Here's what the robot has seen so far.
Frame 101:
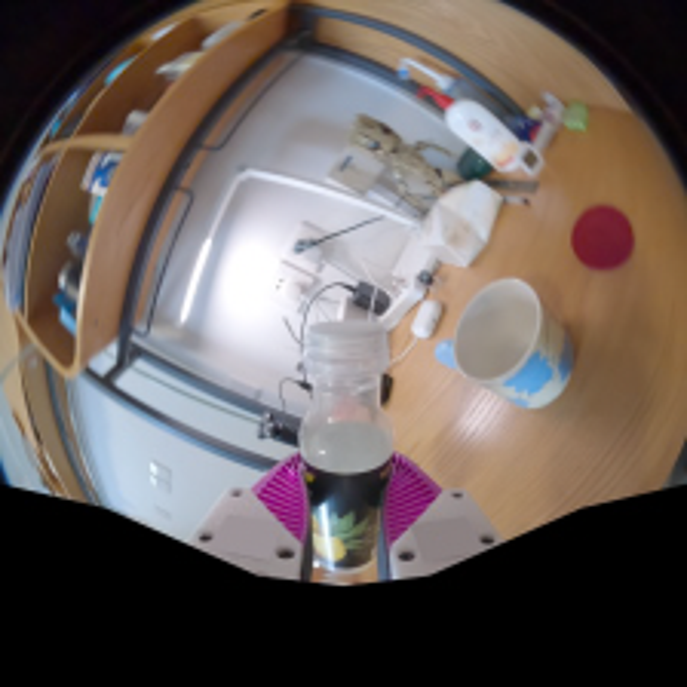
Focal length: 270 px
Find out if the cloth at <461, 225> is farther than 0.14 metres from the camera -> Yes.
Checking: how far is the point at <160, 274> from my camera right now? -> Around 0.403 metres.
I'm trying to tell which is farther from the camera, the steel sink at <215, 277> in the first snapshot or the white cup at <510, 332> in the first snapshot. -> The steel sink.
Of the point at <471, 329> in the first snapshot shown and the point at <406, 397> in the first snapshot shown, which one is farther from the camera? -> The point at <406, 397> in the first snapshot shown.
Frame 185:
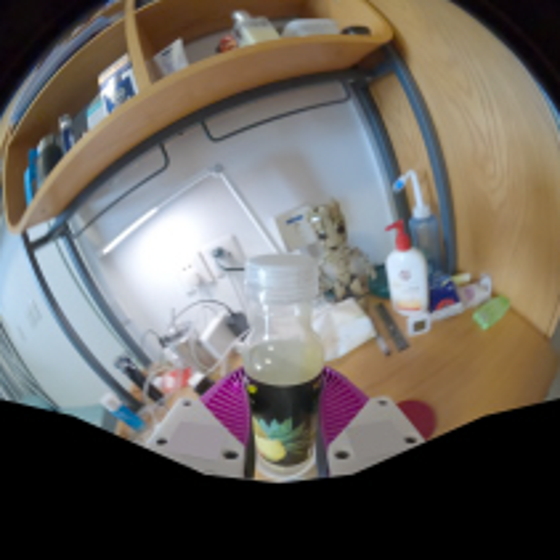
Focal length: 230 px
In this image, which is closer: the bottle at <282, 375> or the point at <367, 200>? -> The bottle at <282, 375>.
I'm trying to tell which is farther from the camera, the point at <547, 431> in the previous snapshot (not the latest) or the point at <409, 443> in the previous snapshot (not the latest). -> The point at <409, 443> in the previous snapshot (not the latest).
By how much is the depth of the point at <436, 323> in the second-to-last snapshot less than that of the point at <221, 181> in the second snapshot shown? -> 0.108 metres.
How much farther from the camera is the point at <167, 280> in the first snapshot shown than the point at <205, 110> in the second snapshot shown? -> 0.193 metres.
